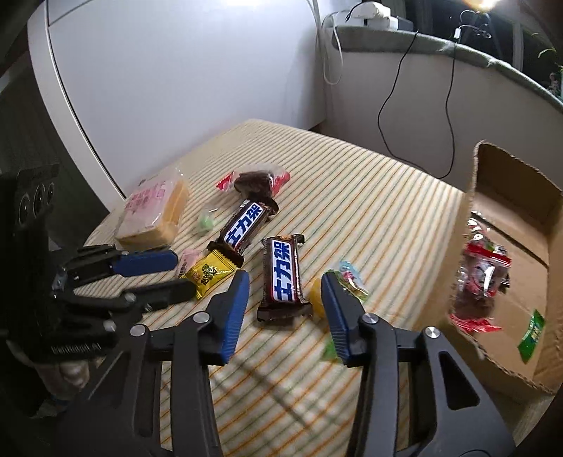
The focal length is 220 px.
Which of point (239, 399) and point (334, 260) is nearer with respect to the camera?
point (239, 399)

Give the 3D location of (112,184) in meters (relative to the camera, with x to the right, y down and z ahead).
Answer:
(-0.308, -0.069, 0.298)

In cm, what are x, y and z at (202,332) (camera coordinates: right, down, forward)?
(-3.0, 4.2, 7.0)

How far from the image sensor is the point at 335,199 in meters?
0.228

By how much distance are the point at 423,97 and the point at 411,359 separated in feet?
1.801

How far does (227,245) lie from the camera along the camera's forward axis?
19.4 cm

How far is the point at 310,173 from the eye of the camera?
266 millimetres

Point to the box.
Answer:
(510, 229)

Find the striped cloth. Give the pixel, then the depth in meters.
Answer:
(369, 197), 0.223 meters

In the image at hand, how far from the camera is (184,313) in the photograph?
0.165 meters

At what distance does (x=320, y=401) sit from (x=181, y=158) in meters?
0.413

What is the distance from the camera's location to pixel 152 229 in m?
0.199

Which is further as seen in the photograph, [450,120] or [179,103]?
[450,120]

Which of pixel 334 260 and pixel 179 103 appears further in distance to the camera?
pixel 179 103

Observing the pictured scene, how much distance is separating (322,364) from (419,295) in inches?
3.76

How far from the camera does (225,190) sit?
0.239m

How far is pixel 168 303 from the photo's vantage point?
11.9 cm

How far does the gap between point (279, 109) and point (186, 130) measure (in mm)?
255

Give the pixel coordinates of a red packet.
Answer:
(480, 281)

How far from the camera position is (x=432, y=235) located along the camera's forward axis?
178 mm
